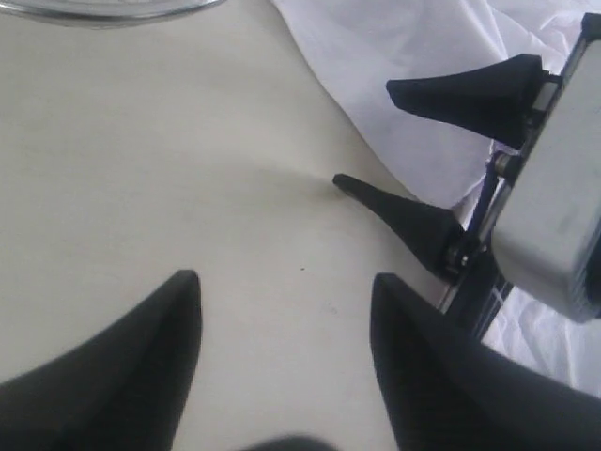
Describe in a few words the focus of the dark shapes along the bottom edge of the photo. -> Blurry and out of focus
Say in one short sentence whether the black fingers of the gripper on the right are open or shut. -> The black fingers are open.
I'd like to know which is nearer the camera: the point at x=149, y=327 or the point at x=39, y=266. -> The point at x=149, y=327, I think.
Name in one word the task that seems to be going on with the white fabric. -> Folding
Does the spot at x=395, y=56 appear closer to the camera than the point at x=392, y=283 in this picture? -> No
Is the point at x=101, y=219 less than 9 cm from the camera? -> No
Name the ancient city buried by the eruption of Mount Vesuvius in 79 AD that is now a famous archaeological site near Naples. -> Pompeii
